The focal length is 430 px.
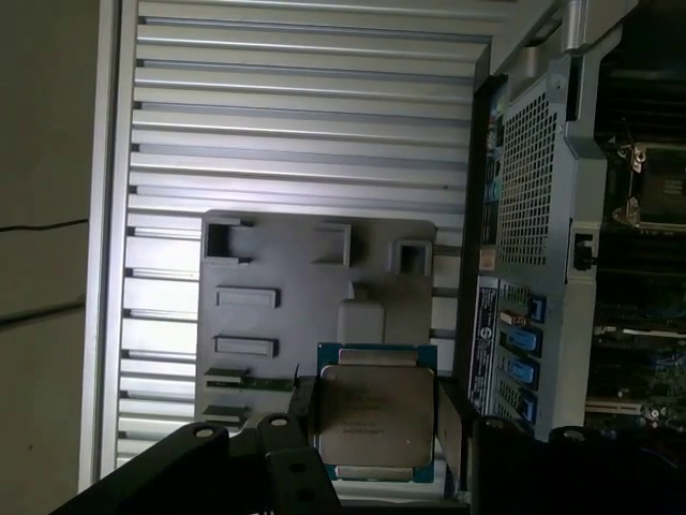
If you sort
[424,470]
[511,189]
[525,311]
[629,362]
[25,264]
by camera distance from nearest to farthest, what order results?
1. [424,470]
2. [525,311]
3. [511,189]
4. [629,362]
5. [25,264]

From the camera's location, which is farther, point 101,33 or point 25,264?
point 25,264

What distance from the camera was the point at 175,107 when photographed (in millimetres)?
400

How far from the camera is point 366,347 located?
162mm

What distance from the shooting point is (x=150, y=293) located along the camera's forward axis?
1.331 feet

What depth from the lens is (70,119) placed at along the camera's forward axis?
4.032ft

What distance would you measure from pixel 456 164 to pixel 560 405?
238mm

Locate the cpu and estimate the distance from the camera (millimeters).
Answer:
[375,413], 156 millimeters

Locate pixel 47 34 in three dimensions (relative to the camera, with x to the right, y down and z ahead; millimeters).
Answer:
(-861, -662, 1219)

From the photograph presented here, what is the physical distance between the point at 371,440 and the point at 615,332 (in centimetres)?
25.0

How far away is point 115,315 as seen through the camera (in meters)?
0.41

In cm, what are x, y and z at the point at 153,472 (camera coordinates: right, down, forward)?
(-3.8, 4.2, 8.5)

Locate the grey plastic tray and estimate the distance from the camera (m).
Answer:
(310,291), 0.396 m

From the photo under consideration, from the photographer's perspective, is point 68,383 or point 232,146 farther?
point 68,383

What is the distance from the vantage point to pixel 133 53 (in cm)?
39.9

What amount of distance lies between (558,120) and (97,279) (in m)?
0.41

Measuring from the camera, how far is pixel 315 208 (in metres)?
0.40

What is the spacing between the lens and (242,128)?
400 millimetres

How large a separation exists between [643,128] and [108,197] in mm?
497
